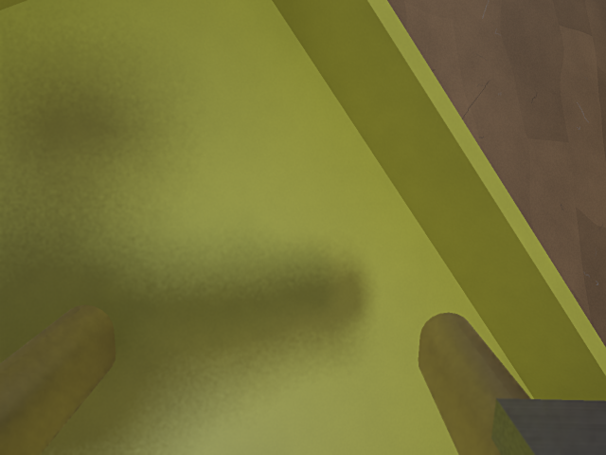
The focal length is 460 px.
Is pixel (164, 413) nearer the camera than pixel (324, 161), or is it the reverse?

pixel (164, 413)

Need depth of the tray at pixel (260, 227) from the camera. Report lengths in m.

0.162 metres

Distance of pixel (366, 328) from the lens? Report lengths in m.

0.172 metres

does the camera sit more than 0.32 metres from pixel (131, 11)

no

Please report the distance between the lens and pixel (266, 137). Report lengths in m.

0.168 metres

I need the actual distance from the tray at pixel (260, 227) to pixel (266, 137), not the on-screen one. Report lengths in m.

0.033 metres

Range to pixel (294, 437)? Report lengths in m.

0.155 metres

